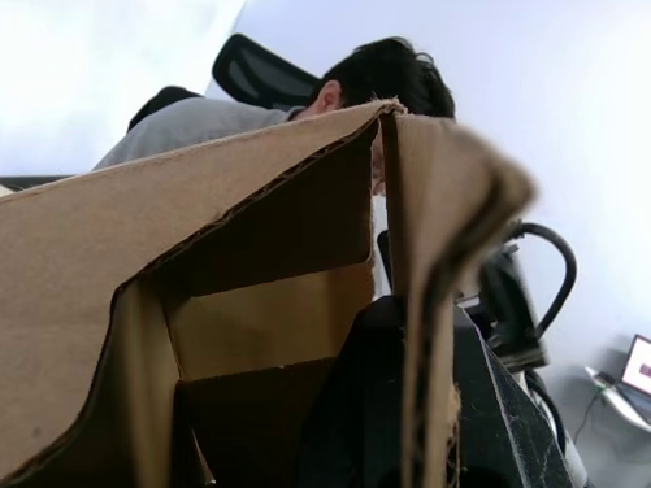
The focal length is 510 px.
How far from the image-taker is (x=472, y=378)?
0.219 feet

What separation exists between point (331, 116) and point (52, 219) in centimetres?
3.8

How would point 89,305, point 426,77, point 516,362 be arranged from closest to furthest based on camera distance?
point 89,305 < point 516,362 < point 426,77

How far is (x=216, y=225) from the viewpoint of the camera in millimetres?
62

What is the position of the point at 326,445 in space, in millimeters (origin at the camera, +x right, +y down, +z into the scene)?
(0, 25, 63)

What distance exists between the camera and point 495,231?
0.06 m

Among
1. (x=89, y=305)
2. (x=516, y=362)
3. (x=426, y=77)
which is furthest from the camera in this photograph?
(x=426, y=77)

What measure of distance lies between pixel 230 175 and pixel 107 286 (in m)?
0.02

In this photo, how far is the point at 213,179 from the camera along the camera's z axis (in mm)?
64

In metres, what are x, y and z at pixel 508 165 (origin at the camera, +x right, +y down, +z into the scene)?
(0.022, -0.009, 0.061)

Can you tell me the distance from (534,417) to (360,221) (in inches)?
2.11

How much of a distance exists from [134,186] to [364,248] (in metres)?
0.06

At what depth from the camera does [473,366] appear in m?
0.07

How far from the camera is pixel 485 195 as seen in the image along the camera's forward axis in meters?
0.06

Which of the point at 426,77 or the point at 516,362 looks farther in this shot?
the point at 426,77

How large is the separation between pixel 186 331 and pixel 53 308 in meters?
0.08

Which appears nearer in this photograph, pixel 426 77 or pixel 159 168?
pixel 159 168

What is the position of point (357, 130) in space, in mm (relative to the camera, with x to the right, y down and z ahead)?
(4, -15, 68)

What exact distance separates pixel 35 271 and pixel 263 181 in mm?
29

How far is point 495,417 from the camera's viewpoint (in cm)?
6.2

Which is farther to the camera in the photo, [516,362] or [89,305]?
[516,362]

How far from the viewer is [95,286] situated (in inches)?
2.35

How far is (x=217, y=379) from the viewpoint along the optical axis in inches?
4.82
